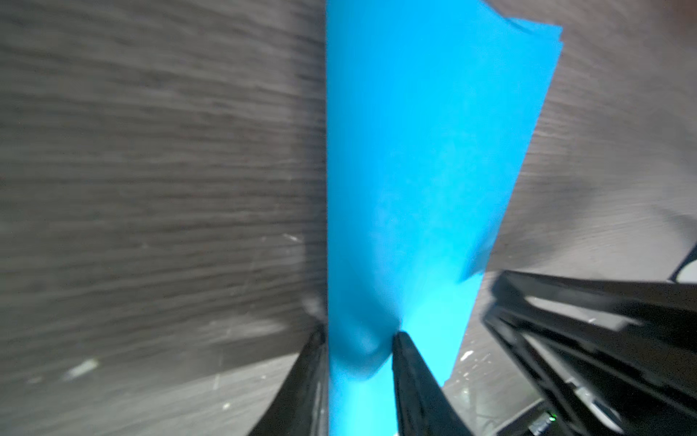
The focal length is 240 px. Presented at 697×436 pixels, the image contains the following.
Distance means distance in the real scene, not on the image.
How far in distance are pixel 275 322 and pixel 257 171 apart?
0.052m

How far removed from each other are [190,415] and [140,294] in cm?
5.4

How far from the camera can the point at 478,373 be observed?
0.201m

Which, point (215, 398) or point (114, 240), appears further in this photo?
point (215, 398)

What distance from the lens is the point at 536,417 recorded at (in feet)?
1.165

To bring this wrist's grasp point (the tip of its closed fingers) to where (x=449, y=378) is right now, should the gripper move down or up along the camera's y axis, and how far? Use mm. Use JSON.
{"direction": "down", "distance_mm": 64}

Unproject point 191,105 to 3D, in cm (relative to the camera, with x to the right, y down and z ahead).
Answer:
(-3.5, -2.0, 5.1)

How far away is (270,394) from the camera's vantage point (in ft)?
0.330

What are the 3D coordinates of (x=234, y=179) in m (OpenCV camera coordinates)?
(-0.030, -0.007, 0.061)

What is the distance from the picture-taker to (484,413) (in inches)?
10.36

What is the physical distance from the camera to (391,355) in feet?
0.332

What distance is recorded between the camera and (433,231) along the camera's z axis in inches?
3.49

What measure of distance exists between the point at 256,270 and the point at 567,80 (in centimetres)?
13.3

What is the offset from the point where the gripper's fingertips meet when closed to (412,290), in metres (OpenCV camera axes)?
(0.023, -0.021, 0.001)

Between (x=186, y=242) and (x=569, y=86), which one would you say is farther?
(x=569, y=86)

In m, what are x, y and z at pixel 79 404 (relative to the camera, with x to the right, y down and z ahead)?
(-0.077, 0.051, 0.068)

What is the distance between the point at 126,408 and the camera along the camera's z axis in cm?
7.4

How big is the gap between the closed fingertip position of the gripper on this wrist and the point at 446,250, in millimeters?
51

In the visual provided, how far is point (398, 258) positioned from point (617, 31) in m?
0.123

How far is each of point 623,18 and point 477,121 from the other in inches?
3.27

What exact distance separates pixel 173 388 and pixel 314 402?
0.152 feet

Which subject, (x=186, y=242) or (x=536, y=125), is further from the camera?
(x=536, y=125)

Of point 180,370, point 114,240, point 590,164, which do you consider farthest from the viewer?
point 590,164

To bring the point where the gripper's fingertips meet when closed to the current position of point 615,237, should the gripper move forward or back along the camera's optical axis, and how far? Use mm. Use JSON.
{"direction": "forward", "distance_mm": 111}

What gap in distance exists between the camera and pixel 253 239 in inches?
2.73

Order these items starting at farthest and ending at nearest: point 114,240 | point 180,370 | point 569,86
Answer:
point 569,86 → point 180,370 → point 114,240

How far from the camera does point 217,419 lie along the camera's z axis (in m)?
0.093
